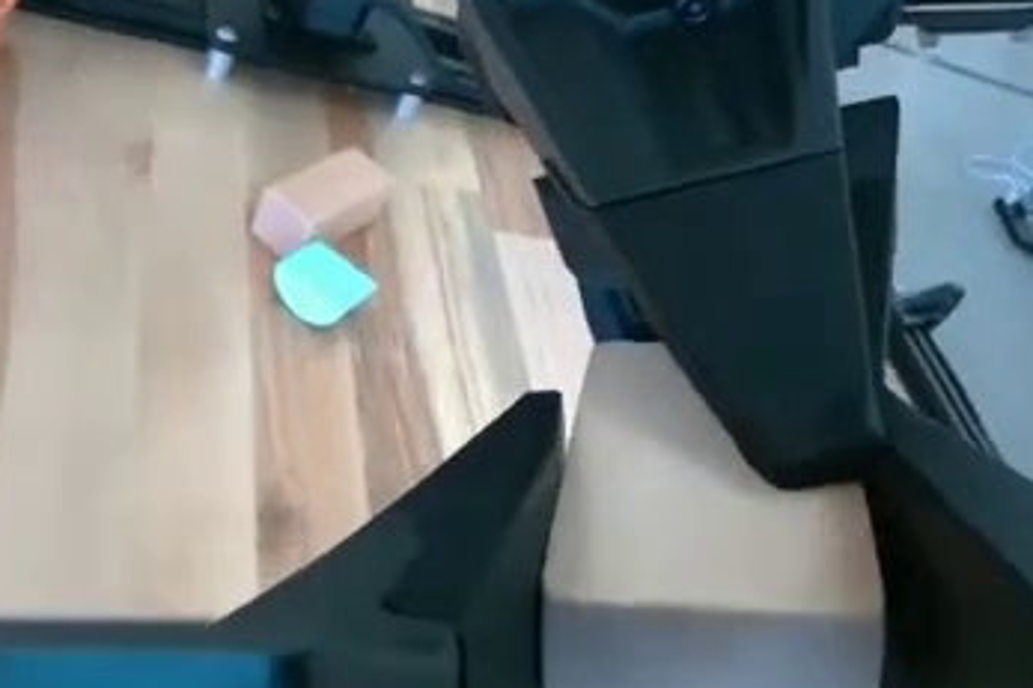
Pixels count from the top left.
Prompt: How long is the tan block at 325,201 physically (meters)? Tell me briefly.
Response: 0.071 m or so.

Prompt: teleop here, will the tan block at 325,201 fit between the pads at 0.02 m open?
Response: No.

